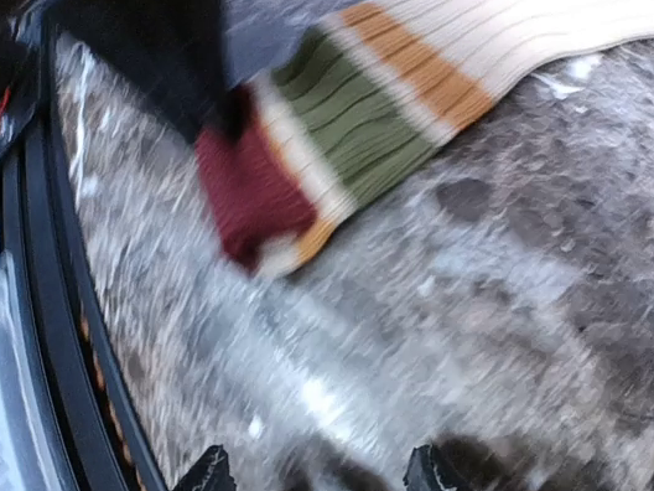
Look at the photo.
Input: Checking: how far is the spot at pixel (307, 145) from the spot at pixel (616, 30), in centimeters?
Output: Around 11.6 cm, point to point.
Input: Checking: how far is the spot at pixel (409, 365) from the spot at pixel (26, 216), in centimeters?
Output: Around 23.1 cm, point to point.
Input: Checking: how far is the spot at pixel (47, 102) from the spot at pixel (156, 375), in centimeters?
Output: Around 23.0 cm, point to point.
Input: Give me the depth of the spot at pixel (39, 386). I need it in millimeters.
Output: It's roughly 157 mm from the lens.
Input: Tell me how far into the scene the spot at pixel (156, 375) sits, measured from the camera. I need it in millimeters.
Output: Looks like 134 mm.
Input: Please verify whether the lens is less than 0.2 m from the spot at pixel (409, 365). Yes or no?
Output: Yes.
